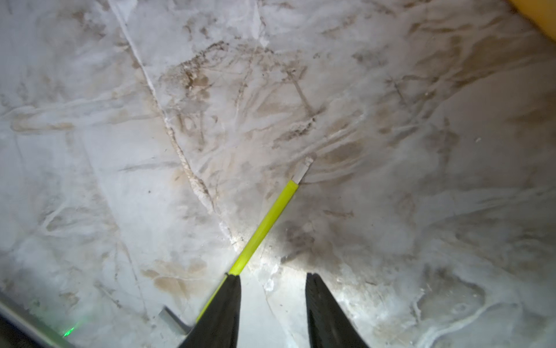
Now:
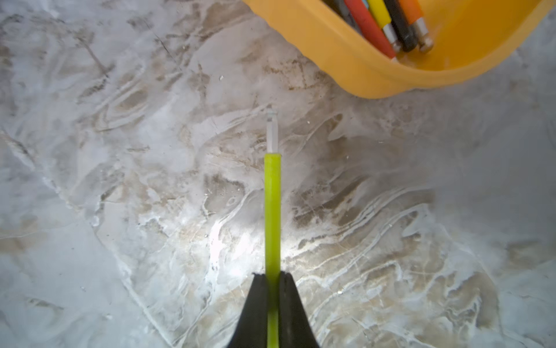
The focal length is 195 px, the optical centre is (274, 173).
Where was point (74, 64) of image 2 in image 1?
[277, 102]
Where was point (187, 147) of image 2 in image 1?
[406, 224]
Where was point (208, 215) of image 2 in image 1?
[420, 317]
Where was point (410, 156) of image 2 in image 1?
out of view
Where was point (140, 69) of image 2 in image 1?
[359, 116]
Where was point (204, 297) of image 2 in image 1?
out of view
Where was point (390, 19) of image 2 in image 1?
out of view
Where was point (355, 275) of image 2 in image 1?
out of view
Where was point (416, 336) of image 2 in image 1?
out of view
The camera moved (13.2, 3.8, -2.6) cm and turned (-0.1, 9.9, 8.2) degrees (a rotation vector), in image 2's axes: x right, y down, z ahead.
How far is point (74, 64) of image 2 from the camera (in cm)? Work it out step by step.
Match in image 1: (277, 102)
Lens distortion: small, but non-square pixels can throw off triangulation
Depth by eye ≈ 15.6 cm
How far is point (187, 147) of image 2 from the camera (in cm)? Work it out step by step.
Match in image 1: (406, 224)
Lens distortion: small
Corrected for the turn = (406, 224) rotated by (0.1, -9.9, -8.2) degrees = (367, 204)
Parallax in x = 367 - 187 = 180 px
Pixels from centre = 367 - 274 = 93 px
Depth = (focal length · move right - pixels from centre · move ahead) / parallax = (195 · 13.2 - 93 · (-2.6)) / 180 = (2574 - (-241.8)) / 180 = 2815.8 / 180 = 15.6 cm
